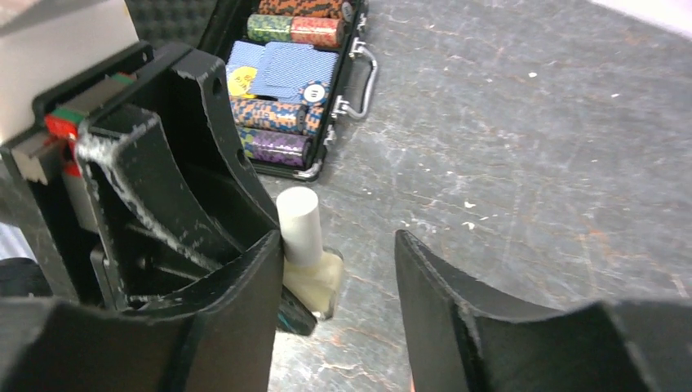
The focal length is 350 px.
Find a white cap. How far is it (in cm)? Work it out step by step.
Pixel: (296, 200)
Edges: (281, 228), (320, 225)
Apparent size = √((320 − 281)² + (228 − 225)²) = 39 px
Physical size ≈ 1.5 cm
Depth = focal length × physical size ÷ apparent size = 350 × 1.5 ÷ 39 = 13.5 cm
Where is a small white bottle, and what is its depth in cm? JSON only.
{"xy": [313, 265], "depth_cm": 14.7}
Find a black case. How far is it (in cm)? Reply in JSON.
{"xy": [210, 20], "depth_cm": 52.8}
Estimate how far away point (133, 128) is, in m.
0.094
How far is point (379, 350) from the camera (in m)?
0.374
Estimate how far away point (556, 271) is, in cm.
37.4
